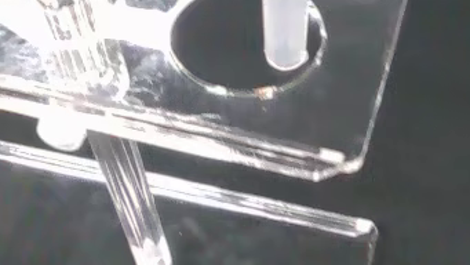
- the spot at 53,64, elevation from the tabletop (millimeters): 178
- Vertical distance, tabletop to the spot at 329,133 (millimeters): 179
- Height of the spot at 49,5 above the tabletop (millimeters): 189
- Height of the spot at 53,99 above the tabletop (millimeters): 176
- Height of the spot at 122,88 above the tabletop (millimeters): 177
